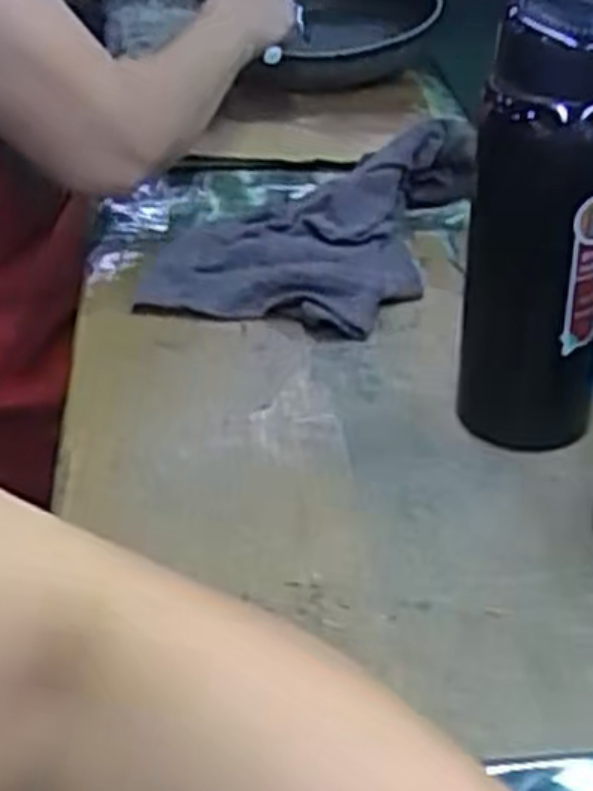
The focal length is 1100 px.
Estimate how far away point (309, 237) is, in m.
0.79
